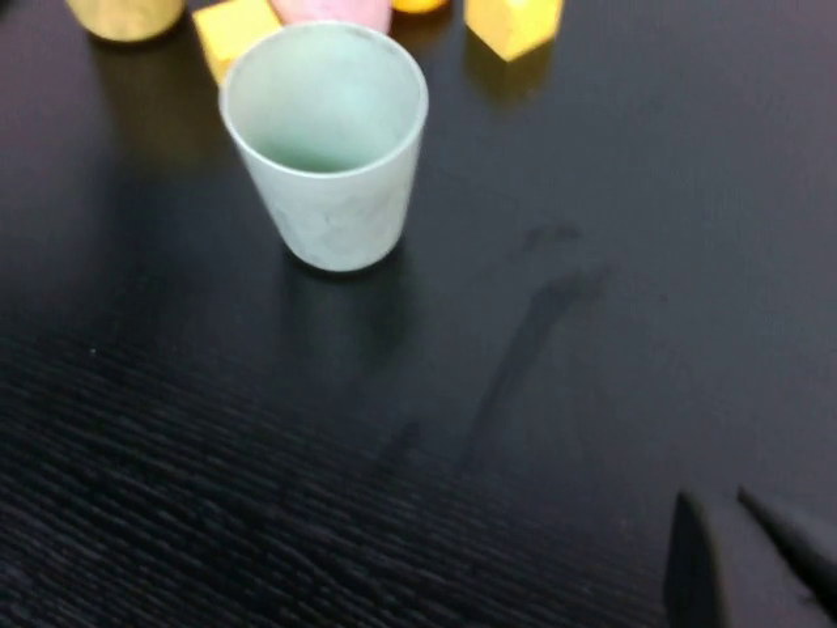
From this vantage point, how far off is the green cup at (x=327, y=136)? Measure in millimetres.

about 369 mm

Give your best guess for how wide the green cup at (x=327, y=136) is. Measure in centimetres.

about 7.6 cm

